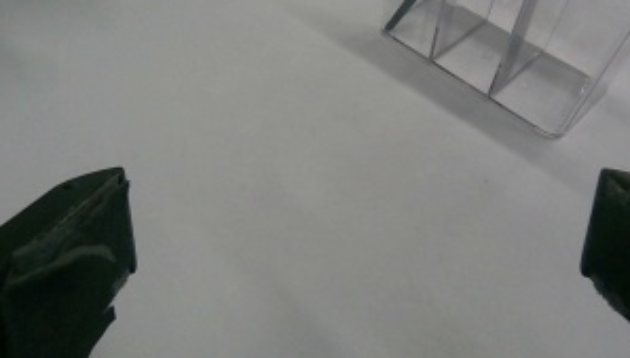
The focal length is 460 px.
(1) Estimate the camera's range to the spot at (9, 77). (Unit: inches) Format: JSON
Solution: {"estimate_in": 11.1}
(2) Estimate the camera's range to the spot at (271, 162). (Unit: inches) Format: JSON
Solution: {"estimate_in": 9.4}
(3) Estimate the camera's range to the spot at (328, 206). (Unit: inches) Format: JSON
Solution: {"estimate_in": 8.8}
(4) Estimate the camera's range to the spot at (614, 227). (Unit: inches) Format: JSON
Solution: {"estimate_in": 3.1}
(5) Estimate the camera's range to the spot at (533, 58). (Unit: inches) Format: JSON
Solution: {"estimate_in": 8.7}
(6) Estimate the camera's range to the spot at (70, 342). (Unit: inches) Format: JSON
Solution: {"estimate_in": 2.7}
